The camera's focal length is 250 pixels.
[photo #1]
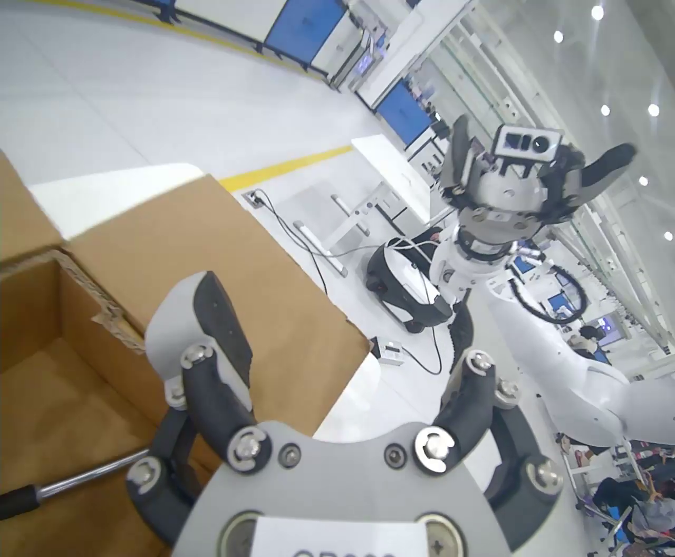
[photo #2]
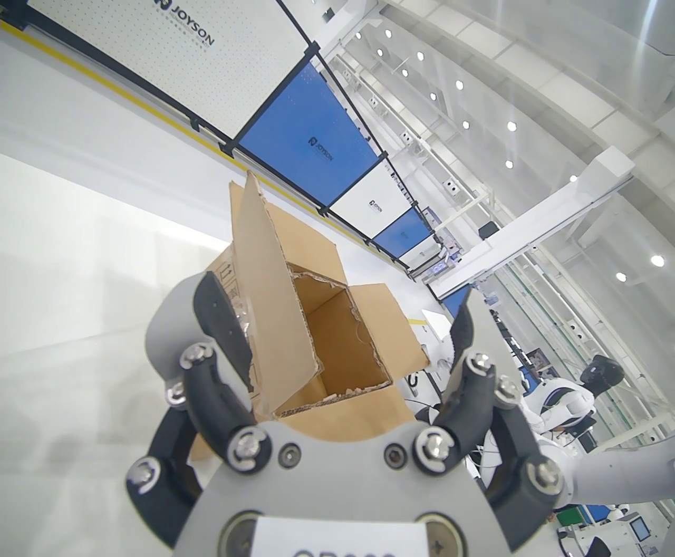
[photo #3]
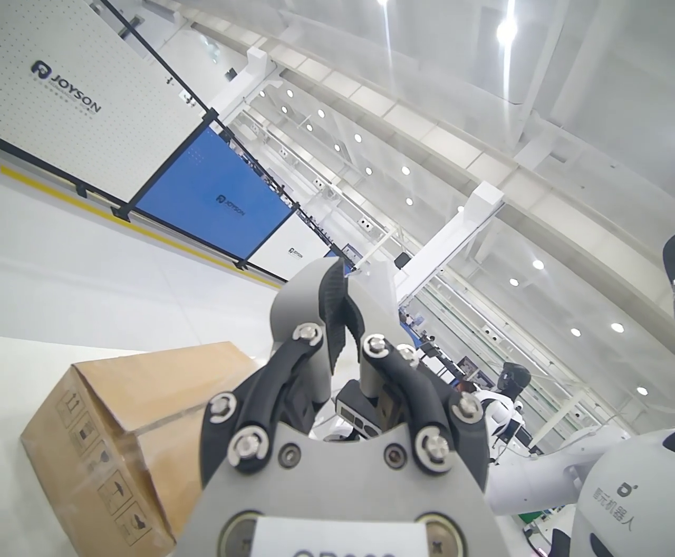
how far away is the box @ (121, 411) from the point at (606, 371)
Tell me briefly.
Straight line: 1164.8 centimeters.

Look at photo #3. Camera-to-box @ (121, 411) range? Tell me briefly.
Roughly 27.5 centimeters from the viewpoint.

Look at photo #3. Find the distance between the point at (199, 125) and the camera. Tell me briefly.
That's 196.9 centimeters.

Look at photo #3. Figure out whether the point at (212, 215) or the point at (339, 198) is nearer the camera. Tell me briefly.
The nearer one is the point at (212, 215).

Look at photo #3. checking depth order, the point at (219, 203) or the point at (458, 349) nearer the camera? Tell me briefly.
It's the point at (219, 203).

